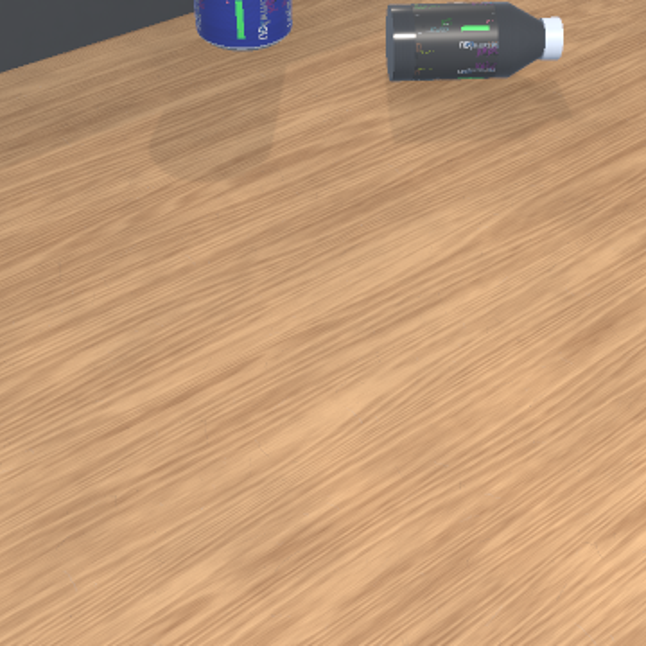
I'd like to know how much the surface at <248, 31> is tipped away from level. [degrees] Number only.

90

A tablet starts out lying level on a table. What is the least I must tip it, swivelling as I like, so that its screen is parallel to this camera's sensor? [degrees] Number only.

47

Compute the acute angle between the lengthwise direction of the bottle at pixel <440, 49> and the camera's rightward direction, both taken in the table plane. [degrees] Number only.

4

